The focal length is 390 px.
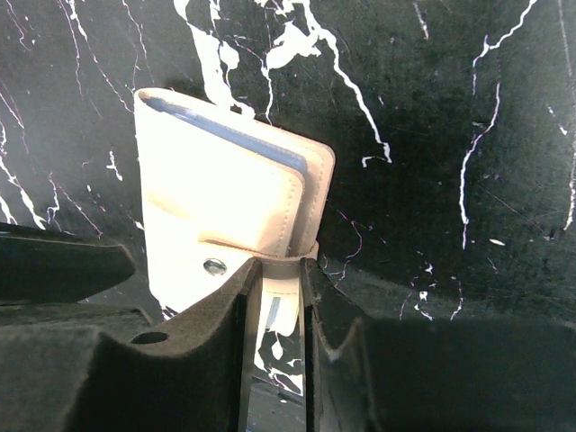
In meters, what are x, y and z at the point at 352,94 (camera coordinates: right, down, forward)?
(0.020, -0.037, 0.120)

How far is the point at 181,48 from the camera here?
13.9 cm

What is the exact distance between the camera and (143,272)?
0.23 meters

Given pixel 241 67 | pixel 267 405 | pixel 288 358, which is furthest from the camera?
pixel 267 405

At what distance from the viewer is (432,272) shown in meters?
0.14

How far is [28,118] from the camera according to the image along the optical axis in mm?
202

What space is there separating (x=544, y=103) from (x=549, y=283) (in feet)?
0.19

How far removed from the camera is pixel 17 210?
262 mm

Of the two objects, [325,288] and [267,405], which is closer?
[325,288]

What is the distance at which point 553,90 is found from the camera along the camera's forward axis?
0.10 meters

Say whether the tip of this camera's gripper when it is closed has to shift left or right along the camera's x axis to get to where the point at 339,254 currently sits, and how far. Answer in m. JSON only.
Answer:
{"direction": "right", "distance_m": 0.024}

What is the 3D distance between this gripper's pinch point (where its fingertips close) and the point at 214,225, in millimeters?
30

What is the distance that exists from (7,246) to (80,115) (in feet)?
0.29

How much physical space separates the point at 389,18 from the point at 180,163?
3.43 inches

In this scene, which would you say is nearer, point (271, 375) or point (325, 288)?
point (325, 288)

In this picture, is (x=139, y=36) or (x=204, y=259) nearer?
(x=139, y=36)

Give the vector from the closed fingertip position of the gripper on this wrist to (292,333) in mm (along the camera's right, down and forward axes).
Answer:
(6, 40, 47)

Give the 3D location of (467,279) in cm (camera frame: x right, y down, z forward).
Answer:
(6.3, 2.2, 13.5)

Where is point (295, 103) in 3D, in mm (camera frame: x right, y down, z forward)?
(3, -37, 130)

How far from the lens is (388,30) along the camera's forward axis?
4.16 inches

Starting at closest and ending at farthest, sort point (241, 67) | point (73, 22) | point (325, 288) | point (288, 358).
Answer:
point (325, 288) < point (241, 67) < point (73, 22) < point (288, 358)

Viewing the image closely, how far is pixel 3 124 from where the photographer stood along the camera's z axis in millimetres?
215

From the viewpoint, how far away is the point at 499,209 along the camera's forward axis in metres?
0.12

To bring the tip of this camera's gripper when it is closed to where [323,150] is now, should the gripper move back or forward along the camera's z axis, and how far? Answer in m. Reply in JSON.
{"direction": "back", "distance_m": 0.018}

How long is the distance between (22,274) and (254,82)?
0.10 m

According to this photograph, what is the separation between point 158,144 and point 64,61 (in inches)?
2.53

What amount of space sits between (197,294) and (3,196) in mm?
172
